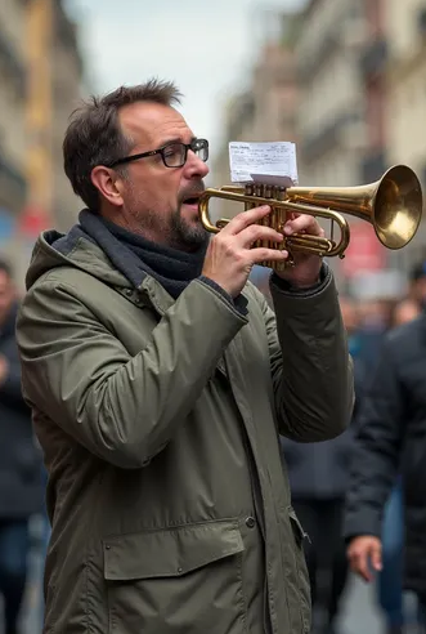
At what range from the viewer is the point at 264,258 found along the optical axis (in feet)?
12.5

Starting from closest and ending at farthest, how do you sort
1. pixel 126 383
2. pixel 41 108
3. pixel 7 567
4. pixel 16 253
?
1. pixel 126 383
2. pixel 7 567
3. pixel 16 253
4. pixel 41 108

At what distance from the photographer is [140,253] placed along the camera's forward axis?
400 cm

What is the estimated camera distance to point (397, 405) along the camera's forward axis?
21.1 ft

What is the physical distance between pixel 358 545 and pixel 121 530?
2.55 metres

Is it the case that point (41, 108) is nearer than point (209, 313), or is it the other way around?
point (209, 313)

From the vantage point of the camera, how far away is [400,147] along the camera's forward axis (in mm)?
55760

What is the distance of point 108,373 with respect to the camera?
12.2 feet

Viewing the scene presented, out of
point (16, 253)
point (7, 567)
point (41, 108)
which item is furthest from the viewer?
point (41, 108)

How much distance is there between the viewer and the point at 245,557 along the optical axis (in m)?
3.80

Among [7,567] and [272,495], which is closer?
[272,495]

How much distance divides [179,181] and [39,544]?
997 cm

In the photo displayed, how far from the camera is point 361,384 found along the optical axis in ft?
34.7

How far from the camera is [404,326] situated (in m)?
6.58

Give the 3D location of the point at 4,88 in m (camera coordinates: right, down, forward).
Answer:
(-6.00, -6.58, 54.33)

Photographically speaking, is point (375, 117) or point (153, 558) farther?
point (375, 117)

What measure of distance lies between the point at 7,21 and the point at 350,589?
4398 centimetres

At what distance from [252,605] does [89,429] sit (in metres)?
0.50

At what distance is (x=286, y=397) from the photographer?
4100 millimetres

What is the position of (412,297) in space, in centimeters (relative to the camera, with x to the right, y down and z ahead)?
(122, -12, 1155)

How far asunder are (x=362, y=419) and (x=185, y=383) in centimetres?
304

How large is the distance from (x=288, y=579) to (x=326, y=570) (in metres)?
6.81

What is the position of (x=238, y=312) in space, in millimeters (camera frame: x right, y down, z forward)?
(51, -9, 3760)
